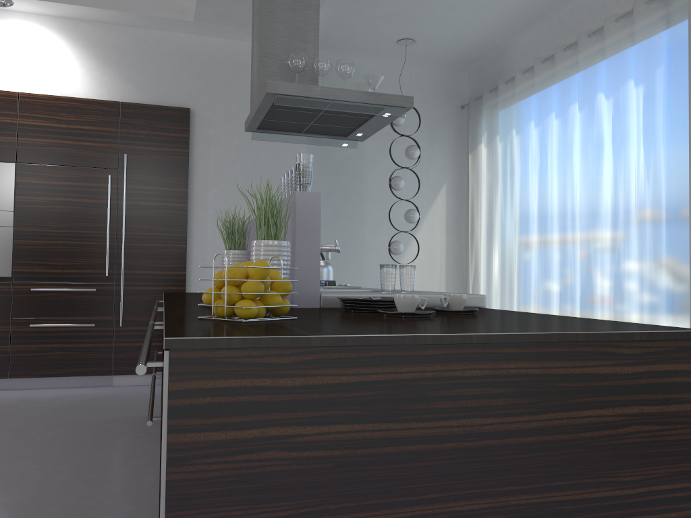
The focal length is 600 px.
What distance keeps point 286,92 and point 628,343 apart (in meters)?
2.58

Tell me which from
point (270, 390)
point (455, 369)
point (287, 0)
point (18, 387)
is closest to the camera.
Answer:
point (270, 390)

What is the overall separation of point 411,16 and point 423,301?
4.18 meters

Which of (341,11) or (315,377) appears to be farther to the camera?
(341,11)

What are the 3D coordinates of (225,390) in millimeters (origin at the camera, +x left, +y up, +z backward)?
(225, -247, -1122)

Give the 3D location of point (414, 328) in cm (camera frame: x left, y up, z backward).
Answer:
(-16, -16, -137)

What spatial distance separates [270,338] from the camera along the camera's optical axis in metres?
1.15

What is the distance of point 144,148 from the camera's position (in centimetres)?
531

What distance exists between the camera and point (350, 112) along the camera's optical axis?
12.6 ft

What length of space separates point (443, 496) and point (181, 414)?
1.86 feet

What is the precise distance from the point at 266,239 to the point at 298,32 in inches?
83.9

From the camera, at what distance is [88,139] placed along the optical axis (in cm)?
518

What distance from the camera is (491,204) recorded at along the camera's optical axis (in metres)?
6.57

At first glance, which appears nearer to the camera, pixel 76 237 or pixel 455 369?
pixel 455 369

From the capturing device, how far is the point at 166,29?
213 inches

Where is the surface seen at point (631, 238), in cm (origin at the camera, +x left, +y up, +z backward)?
(-221, 16, -463)

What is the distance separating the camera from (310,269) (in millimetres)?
2293

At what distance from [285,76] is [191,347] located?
2.95m

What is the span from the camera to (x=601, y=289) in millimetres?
4904

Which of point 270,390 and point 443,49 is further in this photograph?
point 443,49

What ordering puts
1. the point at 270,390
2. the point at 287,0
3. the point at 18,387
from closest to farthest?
1. the point at 270,390
2. the point at 287,0
3. the point at 18,387

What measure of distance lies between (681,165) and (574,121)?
1333mm

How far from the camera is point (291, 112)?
12.7 ft
